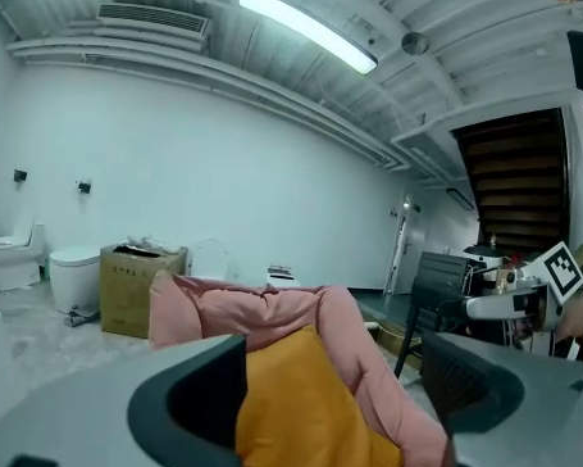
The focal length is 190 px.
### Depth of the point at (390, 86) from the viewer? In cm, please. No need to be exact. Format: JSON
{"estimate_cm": 169}

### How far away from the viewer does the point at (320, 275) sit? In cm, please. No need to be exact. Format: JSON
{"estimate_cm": 270}

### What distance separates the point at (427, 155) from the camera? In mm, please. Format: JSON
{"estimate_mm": 2297}

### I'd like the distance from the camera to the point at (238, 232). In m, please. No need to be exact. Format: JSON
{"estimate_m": 2.32}

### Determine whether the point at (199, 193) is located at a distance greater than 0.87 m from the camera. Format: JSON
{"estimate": true}

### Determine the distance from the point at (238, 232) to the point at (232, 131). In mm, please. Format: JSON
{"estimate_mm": 1209}

